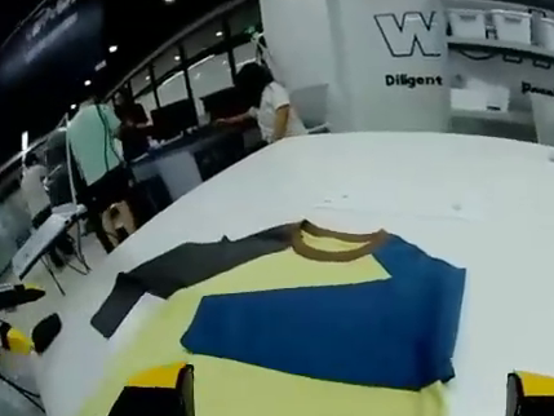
Could you estimate how far pixel 379,278 is from the camera? Measure in meters. Just the number.
=> 0.281
Work out how far pixel 162,322 is from pixel 262,61. Measure in meters. Just the number.
=> 2.594
Pixel 552,150 is how far from pixel 379,278? Measure in meters. Just the number.
=> 0.835
pixel 271,377 or pixel 162,322 nearer to camera
=> pixel 271,377
Report the depth value at pixel 552,150. Measure in meters. Just the number.
=> 0.529
In terms of depth, which comes first from the camera: pixel 262,61 or pixel 416,392?
=> pixel 416,392
For this image, determine the depth of pixel 437,80. Measure in meters. Just the number.
=> 1.975
